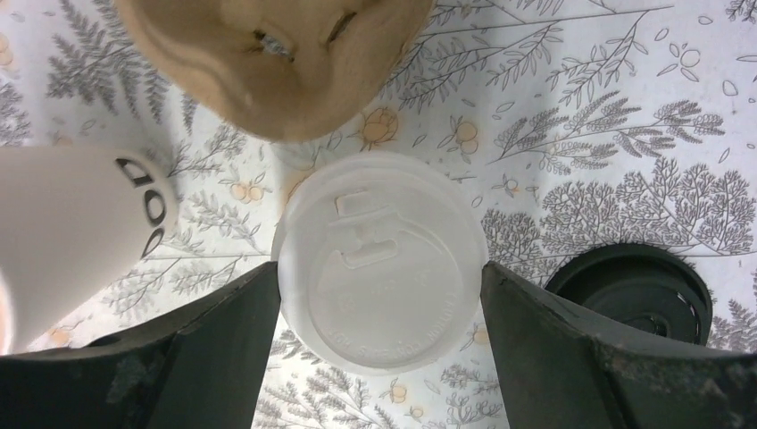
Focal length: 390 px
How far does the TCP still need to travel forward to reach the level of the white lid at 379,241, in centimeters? 0.6 cm
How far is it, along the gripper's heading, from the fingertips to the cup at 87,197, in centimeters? 2.8 cm
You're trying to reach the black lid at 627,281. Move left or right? Right
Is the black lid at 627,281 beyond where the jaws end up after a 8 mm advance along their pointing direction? Yes
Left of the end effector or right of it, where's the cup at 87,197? Left
